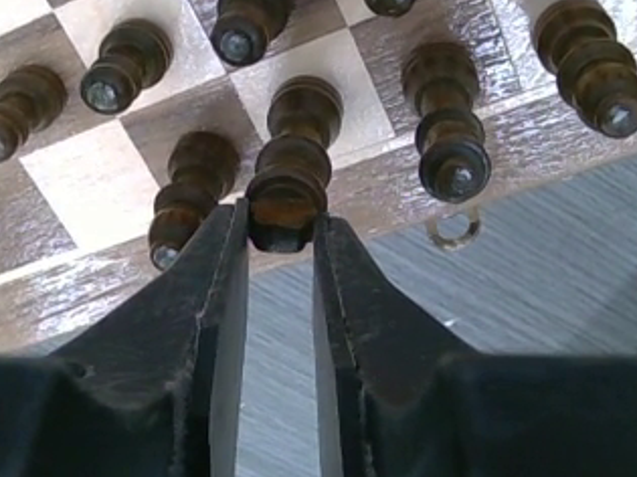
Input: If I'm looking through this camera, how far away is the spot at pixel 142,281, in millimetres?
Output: 219 millimetres
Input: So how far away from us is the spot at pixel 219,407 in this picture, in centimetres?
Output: 9.8 centimetres
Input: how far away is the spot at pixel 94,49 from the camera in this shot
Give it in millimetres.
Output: 179 millimetres
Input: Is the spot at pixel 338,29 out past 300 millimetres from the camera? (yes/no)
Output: No
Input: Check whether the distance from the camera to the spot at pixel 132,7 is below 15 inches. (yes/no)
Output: Yes
